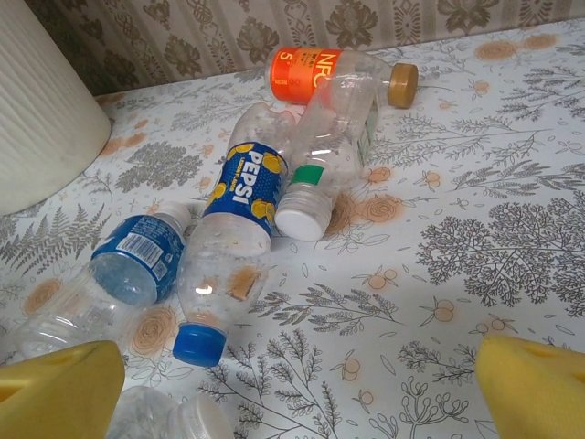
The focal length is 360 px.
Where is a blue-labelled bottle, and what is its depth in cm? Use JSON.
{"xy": [128, 261], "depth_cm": 25.3}
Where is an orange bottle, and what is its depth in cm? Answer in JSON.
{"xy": [311, 72], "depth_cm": 36.2}
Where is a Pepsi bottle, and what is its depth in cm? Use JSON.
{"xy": [239, 198], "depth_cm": 26.2}
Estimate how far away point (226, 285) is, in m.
0.224
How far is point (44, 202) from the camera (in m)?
0.459
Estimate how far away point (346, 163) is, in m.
0.281
